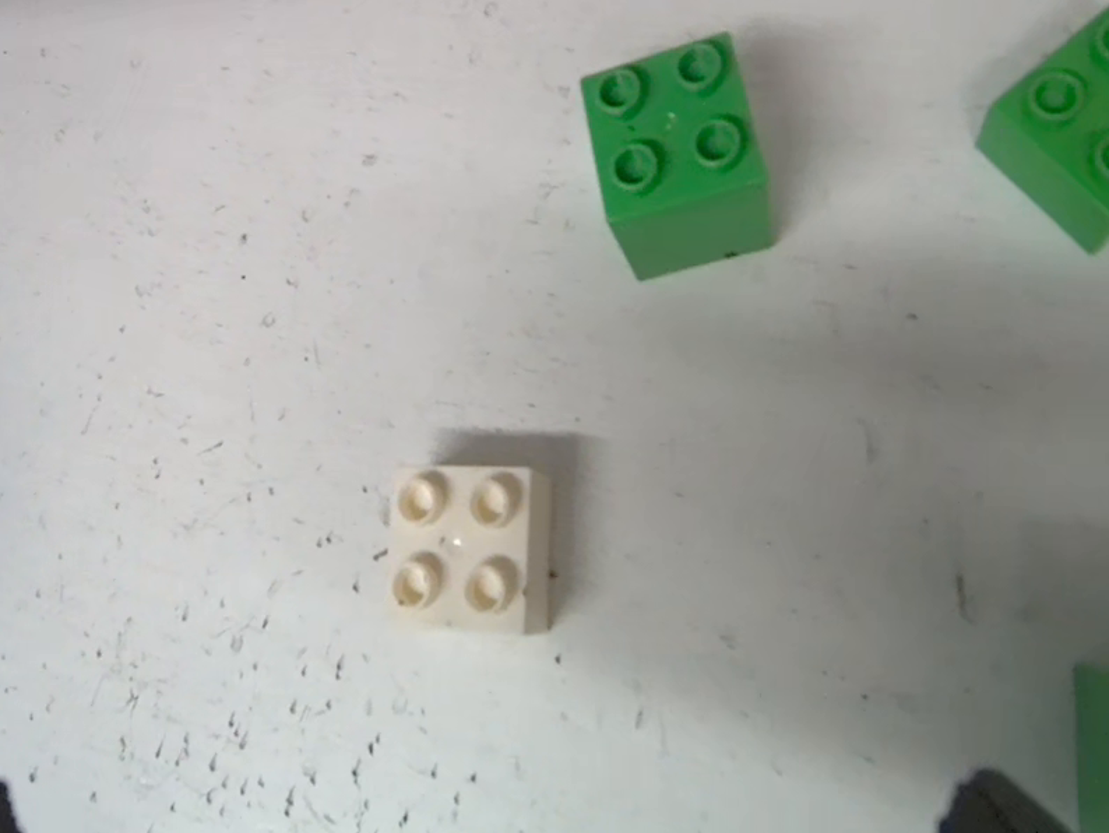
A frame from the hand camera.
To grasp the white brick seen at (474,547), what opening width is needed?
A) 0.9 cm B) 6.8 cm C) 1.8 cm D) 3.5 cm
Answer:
D) 3.5 cm
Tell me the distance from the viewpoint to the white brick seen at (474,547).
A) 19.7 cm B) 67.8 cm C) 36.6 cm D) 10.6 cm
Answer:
A) 19.7 cm
